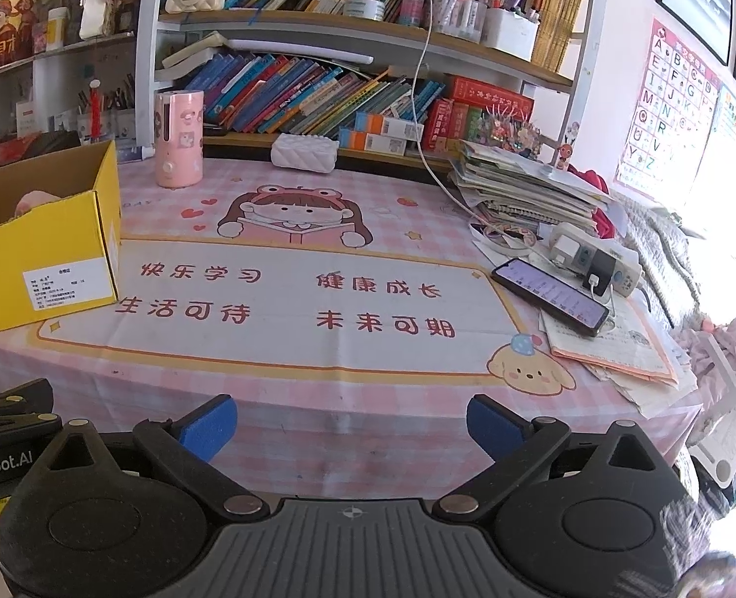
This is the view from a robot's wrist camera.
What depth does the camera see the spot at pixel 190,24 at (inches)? 23.0in.
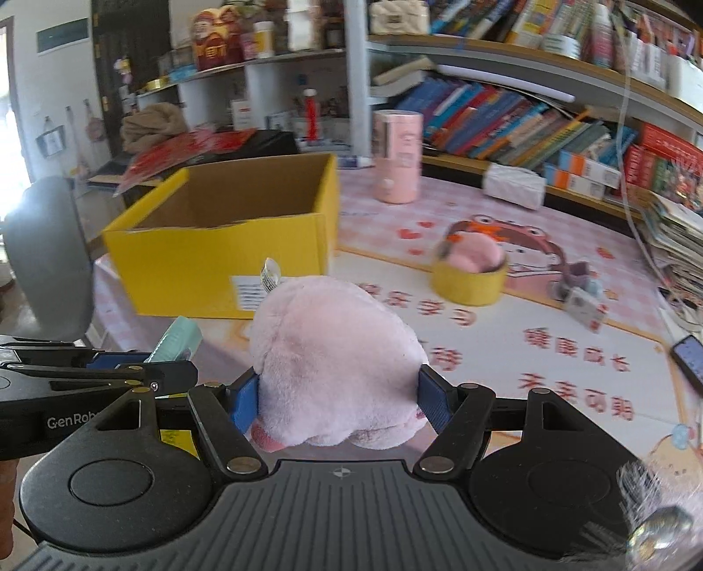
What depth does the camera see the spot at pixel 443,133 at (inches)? 26.4in.
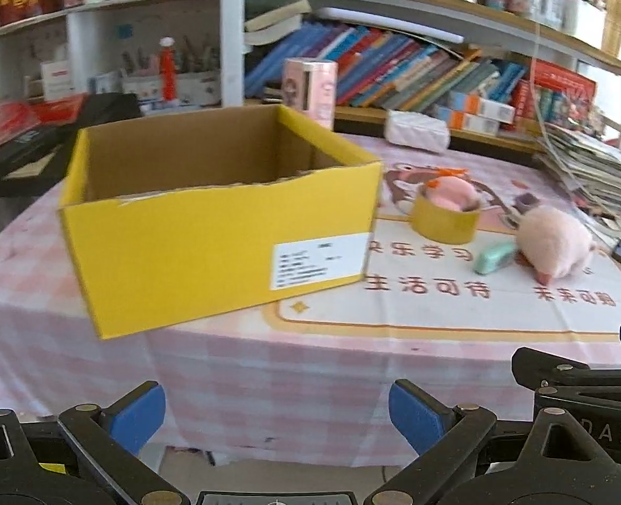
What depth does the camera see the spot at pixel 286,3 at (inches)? 29.4in.
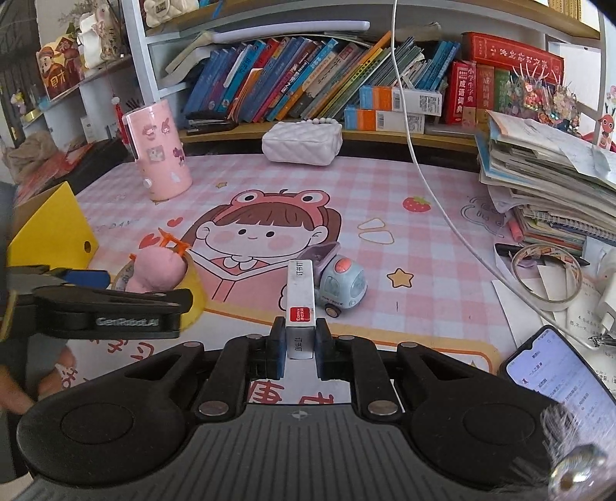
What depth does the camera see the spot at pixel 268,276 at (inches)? 10.8in.
